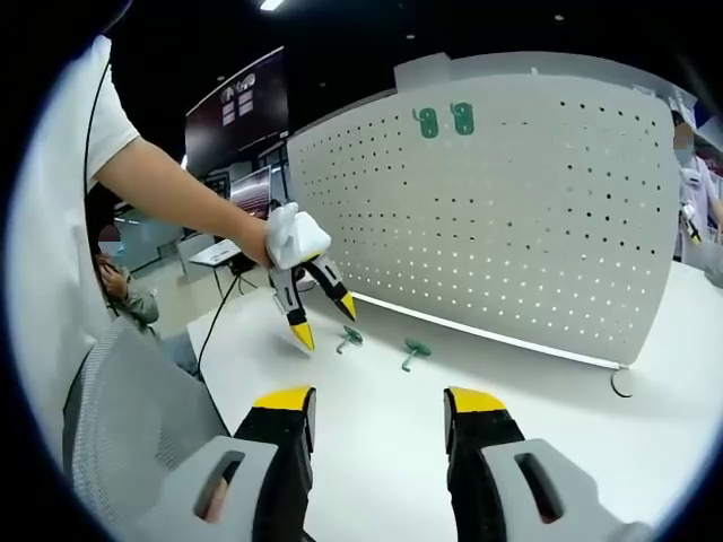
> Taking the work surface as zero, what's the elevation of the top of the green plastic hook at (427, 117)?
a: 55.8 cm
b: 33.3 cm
b
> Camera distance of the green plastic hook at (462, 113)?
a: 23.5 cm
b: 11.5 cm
a
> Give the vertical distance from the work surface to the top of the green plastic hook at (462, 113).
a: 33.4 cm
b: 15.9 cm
a
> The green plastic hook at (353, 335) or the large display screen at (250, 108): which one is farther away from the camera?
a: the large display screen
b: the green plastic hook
a
